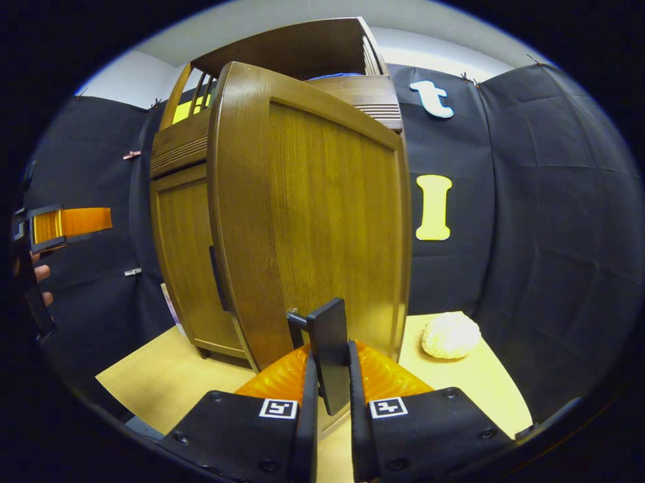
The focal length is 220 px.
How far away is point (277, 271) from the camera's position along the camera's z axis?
0.133 m

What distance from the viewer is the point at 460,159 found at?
0.768 metres

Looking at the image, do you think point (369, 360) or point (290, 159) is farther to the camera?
point (290, 159)

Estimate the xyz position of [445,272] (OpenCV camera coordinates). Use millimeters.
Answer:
(581, 162, 889)

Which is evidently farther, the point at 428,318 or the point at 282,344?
the point at 428,318

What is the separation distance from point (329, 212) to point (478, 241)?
38.61 inches

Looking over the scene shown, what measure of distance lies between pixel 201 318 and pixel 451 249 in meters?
1.010

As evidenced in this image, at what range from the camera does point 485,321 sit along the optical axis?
32.36 inches

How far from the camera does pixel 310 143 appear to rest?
15.7 centimetres

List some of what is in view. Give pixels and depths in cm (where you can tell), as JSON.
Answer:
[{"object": "white lumpy ball", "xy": [451, 335], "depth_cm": 46.1}, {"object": "floor", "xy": [168, 382]}]

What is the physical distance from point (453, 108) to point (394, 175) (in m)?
0.914

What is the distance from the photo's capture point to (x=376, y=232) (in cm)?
25.6

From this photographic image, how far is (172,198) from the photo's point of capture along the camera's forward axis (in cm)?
37.9

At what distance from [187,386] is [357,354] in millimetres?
643

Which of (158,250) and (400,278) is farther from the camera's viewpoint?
(158,250)

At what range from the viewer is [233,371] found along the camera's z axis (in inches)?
19.10

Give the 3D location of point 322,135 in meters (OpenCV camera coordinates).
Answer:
(-0.001, -0.105, 0.167)

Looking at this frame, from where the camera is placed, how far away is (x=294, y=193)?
150 mm
